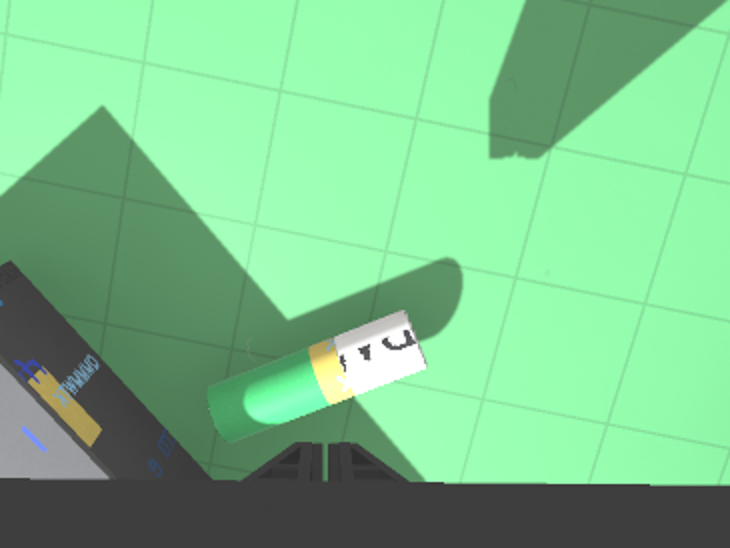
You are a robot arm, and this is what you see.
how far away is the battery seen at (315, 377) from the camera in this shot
~6.9 in
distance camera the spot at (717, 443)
~7.9 in
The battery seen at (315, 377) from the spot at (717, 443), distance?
~4.0 in
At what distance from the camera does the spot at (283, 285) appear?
~7.3 in
